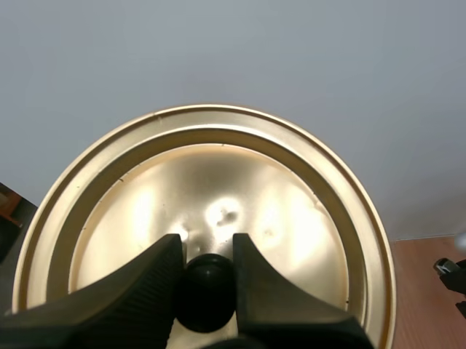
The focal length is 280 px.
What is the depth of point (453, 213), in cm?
46.4
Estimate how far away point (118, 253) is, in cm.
14.2
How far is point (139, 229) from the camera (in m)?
0.14
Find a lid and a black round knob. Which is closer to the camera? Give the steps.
Lid: pixel (206, 174), depth ≈ 14.8 cm
Black round knob: pixel (204, 297), depth ≈ 10.8 cm
Compare the depths: 10.8 < 14.8
Closer to the camera: black round knob
